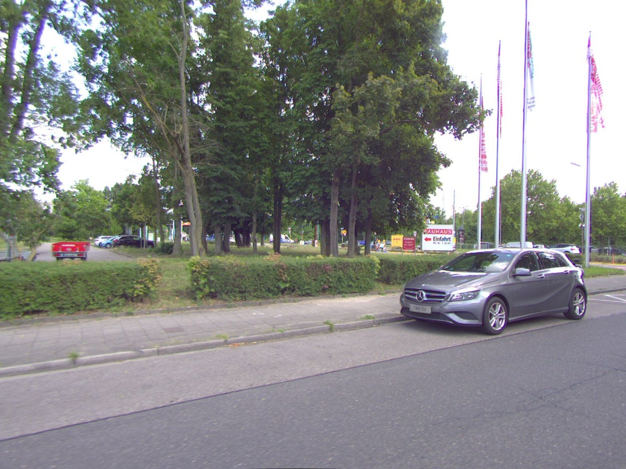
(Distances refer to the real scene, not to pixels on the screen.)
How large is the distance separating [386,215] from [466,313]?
20140mm

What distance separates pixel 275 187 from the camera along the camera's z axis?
1402 inches

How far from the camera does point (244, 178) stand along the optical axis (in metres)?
37.3

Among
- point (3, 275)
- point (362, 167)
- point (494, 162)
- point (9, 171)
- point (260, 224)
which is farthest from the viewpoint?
point (260, 224)

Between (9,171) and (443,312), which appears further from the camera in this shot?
(9,171)

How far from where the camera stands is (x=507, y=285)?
22.6 feet

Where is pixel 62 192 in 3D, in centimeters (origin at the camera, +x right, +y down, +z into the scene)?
(-658, -105, 987)

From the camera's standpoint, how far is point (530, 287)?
23.9 ft

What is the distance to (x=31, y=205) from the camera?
977 centimetres

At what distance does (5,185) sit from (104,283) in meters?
4.51

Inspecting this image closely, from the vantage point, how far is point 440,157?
20.5 metres

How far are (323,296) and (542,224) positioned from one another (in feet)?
276

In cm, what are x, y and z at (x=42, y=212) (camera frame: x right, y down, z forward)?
(-711, -56, 985)

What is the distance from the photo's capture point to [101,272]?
7.04m

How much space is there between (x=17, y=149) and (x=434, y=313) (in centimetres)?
1022

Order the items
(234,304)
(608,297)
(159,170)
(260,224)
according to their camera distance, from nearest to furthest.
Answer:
(234,304) < (608,297) < (159,170) < (260,224)

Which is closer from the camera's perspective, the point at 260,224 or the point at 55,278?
the point at 55,278

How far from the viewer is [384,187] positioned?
83.1ft

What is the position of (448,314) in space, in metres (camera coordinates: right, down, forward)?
(2.25, 1.28, 6.48)

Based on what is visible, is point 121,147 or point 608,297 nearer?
point 608,297

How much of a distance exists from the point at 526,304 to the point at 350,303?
3.45 metres

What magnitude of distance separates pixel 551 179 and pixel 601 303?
75.4m

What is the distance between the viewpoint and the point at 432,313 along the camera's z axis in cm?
676
